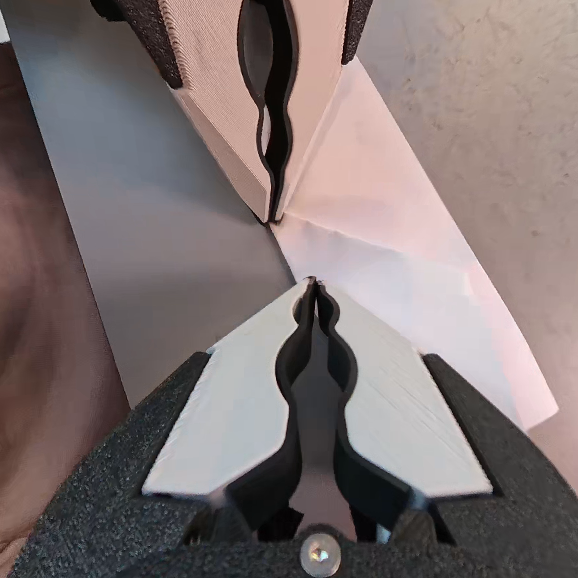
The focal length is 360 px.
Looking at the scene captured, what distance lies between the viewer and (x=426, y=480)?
61mm

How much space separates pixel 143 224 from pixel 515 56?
7.65 inches

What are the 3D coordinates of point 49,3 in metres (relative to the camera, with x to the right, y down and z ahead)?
(-0.112, -0.135, 0.201)

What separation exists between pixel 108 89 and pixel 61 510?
0.621 feet

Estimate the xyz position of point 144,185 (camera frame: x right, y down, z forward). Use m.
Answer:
(-0.065, -0.047, 0.182)

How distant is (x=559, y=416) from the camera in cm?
14.7

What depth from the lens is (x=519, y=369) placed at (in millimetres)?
152

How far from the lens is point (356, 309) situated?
0.115 m

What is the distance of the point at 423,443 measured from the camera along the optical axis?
6.7 cm

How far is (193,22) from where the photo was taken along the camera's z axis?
0.354 ft

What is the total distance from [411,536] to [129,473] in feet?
0.168

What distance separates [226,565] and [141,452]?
0.031m

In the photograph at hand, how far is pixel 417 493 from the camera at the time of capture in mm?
58

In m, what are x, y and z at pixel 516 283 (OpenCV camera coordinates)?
(0.107, -0.002, 0.159)

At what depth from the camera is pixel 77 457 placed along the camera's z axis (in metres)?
0.182

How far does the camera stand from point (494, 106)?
173 millimetres
